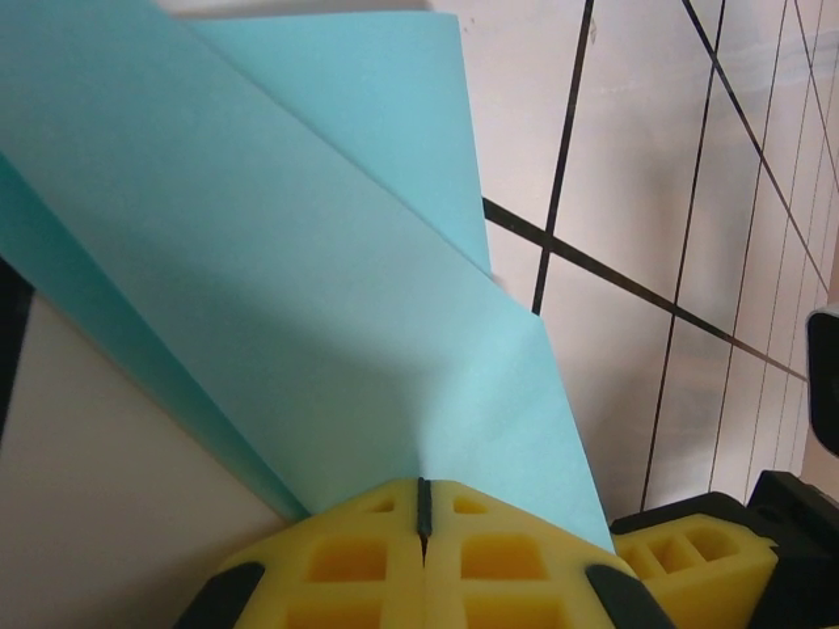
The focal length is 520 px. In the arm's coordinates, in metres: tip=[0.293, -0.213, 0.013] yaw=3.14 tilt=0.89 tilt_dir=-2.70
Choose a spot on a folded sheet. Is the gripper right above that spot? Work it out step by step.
Folded sheet: at (328, 262)
Where the gripper would land: (405, 497)
Offset right in the image ≈ -0.018 m
Offset up in the image ≈ 0.044 m
Image right, in the arm's axes = (cos(yaw), sin(yaw)) = (cos(3.14), sin(3.14)) = (-1.000, 0.002)
Image up, in the arm's axes = (-sin(yaw), cos(yaw)) = (-0.002, -1.000)
Move = offset right * image right + offset up * image up = -0.018 * (-1.000, 0.002) + 0.044 * (-0.002, -1.000) = (0.018, -0.044) m
Target = tip + move = (0.293, -0.213) + (0.018, -0.044) = (0.311, -0.257) m
Length of the move = sqrt(0.018^2 + (-0.044)^2) = 0.048 m
Lined up (within 0.02 m)? 0.048 >= 0.02, so no
